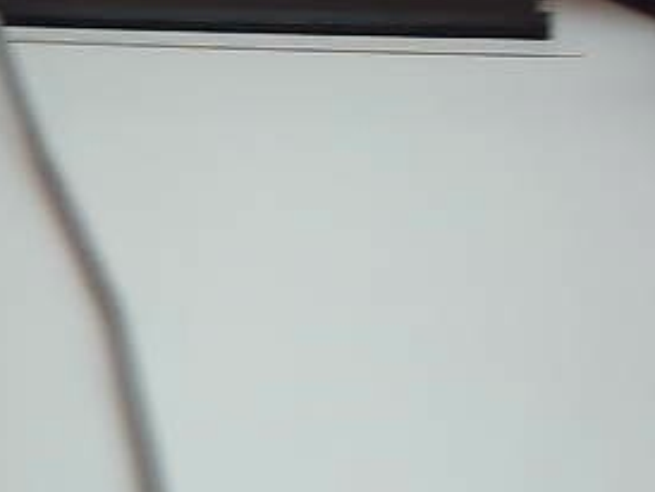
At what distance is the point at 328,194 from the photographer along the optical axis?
0.39 metres

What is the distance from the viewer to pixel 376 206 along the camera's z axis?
38.6cm

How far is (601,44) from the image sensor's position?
0.50 m

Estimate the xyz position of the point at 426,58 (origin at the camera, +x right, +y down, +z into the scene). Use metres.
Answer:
(0.043, -0.082, 0.489)

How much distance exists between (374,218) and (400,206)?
0.01 meters

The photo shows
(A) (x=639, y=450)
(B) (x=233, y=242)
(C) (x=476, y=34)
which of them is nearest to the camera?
(A) (x=639, y=450)

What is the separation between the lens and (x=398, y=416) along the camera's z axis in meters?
0.29

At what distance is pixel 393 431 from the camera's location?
290 mm

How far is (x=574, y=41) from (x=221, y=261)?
222 millimetres

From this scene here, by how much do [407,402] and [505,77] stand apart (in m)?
0.21

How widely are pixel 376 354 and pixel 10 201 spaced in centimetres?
15.9

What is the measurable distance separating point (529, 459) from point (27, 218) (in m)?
0.20

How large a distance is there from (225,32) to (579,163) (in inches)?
7.60

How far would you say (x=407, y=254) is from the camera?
14.23 inches

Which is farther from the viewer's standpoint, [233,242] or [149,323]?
[233,242]

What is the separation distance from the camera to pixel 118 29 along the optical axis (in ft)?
1.74

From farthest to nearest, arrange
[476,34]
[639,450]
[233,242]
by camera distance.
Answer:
[476,34] → [233,242] → [639,450]

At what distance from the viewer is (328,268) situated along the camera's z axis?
355 mm

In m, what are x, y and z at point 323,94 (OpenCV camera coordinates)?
(-0.002, -0.063, 0.463)

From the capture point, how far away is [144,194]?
1.294ft

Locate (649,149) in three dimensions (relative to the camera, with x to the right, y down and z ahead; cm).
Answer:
(11.8, -3.5, 41.8)

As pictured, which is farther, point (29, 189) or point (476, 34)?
point (476, 34)
